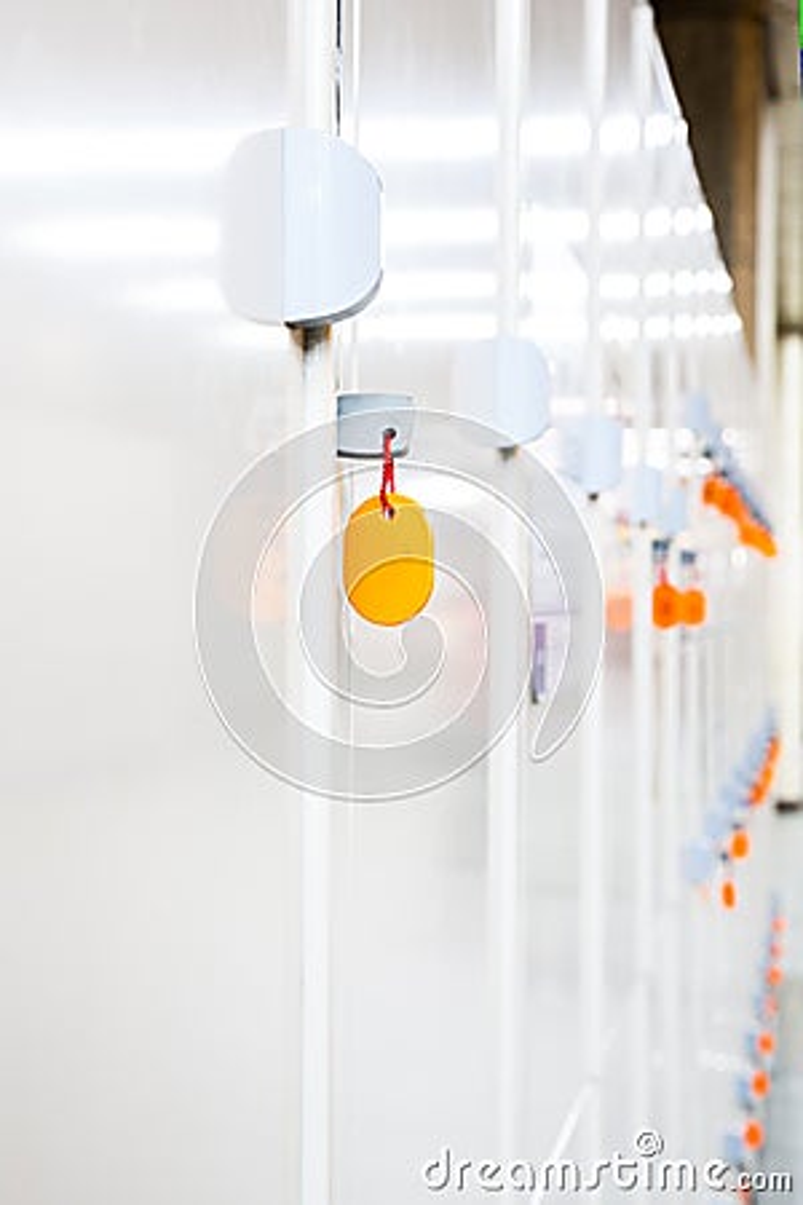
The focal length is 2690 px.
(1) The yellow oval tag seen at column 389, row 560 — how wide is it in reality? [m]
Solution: 0.04 metres
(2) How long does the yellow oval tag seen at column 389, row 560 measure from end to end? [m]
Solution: 0.06 metres
